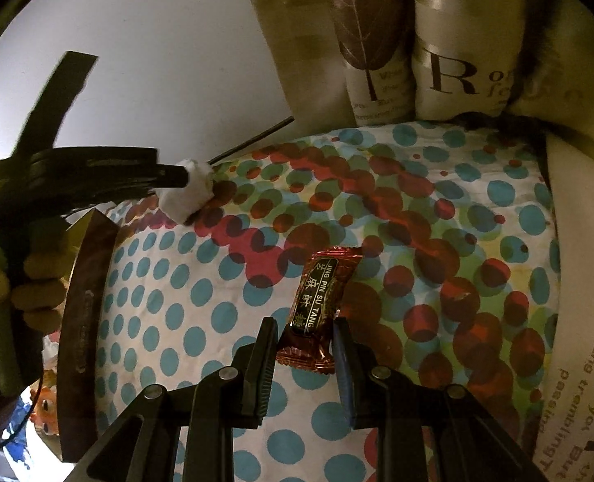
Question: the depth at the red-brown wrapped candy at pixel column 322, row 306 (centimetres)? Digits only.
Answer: 11.3

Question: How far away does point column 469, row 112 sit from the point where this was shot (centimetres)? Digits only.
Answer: 17.0

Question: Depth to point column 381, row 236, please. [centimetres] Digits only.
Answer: 16.3

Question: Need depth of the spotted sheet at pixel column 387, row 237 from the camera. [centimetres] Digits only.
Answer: 16.1

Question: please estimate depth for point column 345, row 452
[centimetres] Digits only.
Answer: 10.2

